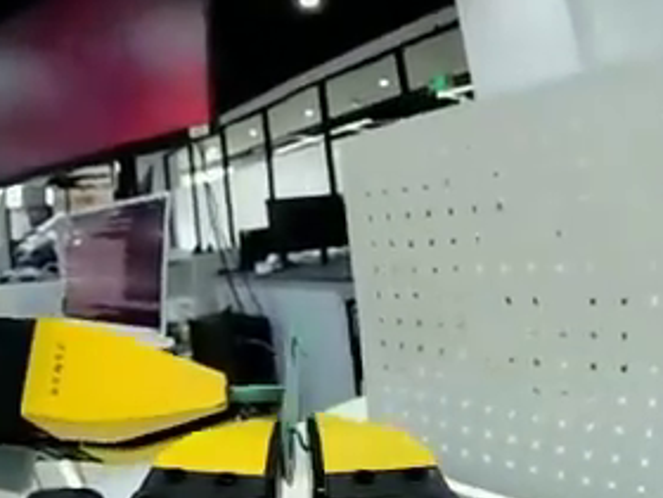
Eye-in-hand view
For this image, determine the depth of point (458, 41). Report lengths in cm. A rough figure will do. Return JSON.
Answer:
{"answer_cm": 350}
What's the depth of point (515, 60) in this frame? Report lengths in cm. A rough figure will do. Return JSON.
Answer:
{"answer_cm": 252}
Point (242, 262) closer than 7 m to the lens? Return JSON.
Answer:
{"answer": true}
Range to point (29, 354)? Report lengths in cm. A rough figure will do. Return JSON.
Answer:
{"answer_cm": 10}
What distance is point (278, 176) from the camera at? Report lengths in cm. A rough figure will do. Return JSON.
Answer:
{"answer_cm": 543}
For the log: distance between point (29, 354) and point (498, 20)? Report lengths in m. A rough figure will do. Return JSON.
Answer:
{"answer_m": 2.97}
